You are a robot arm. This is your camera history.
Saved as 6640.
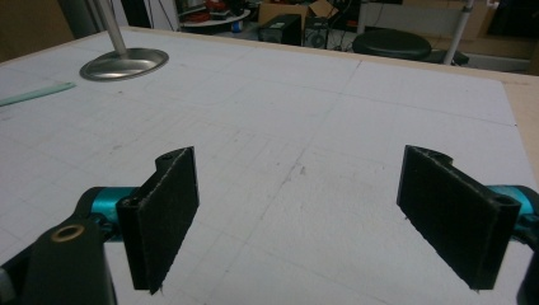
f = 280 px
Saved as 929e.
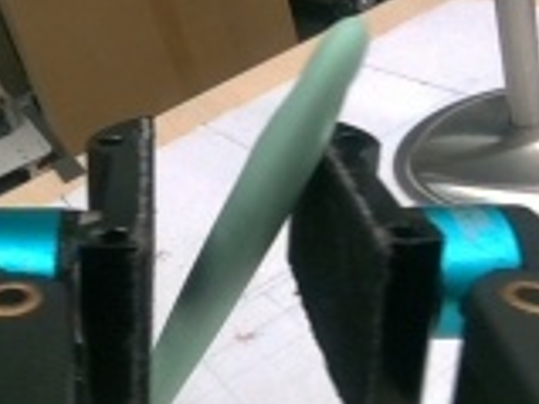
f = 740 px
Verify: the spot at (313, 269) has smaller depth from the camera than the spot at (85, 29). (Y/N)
Y.

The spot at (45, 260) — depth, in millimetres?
~78 mm.

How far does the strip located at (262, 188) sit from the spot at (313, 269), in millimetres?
~16 mm.

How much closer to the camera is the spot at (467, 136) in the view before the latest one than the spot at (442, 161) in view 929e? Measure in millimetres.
147 mm.

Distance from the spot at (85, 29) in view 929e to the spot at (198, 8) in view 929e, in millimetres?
~321 mm.

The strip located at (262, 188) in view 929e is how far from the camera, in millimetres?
~100 mm.

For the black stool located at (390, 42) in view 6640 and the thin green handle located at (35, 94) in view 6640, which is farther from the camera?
The black stool.

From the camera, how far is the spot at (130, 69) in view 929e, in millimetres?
~1860 mm.

